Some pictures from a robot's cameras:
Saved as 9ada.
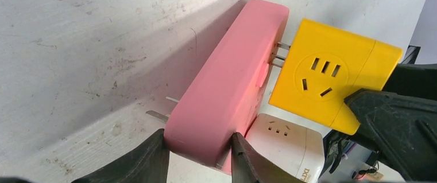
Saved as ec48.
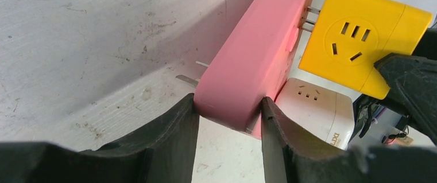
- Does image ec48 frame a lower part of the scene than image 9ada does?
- yes
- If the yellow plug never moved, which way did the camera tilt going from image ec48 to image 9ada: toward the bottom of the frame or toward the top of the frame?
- toward the top of the frame
